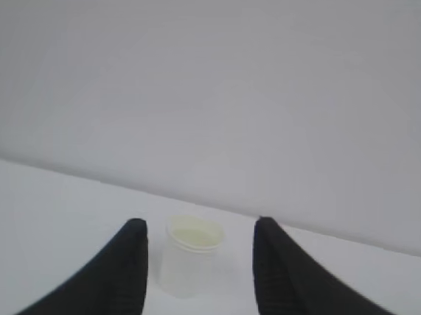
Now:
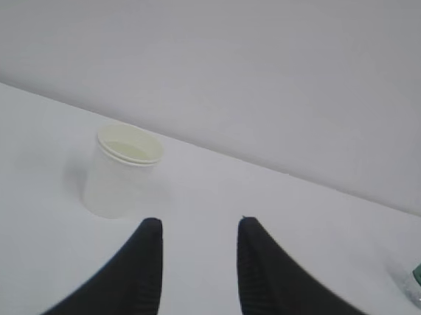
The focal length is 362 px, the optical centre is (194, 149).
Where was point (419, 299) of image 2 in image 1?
out of view
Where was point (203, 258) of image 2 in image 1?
out of view
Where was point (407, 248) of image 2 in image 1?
out of view
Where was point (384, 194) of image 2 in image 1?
out of view
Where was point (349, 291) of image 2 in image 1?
out of view
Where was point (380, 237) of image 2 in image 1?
out of view
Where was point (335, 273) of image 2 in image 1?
out of view
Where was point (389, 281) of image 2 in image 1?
out of view
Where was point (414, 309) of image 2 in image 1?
out of view
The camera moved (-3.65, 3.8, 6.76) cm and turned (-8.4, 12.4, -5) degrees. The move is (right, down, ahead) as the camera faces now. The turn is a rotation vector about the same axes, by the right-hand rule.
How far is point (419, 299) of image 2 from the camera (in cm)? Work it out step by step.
Same point in image 1: out of view, so can't triangulate
Estimated depth ≈ 53.0 cm
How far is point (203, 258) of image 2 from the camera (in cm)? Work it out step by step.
Same point in image 1: out of view, so can't triangulate
Estimated depth ≈ 41.0 cm
